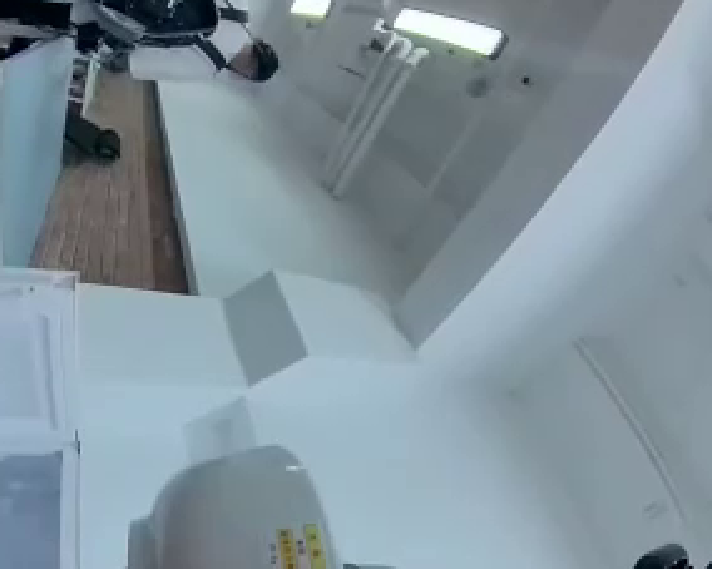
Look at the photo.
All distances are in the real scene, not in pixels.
Pixel column 279, row 309 is how far from pixel column 392, row 88?
=> around 231.0 cm
Depth to pixel column 392, row 88, please.
=> around 282.4 cm
Tell me how far it is between pixel column 51, row 229 and pixel column 61, row 307.
=> around 136.9 cm
I'd like the distance from the camera to pixel column 580, row 505.
=> around 158.4 cm
Is pixel column 279, row 309 further away from the camera than pixel column 1, row 329?
=> yep
Which is further into the scene, pixel column 61, row 307 or pixel column 51, row 229?
=> pixel column 51, row 229
What's the distance from my viewpoint to pixel column 94, row 485?
=> around 68.1 cm
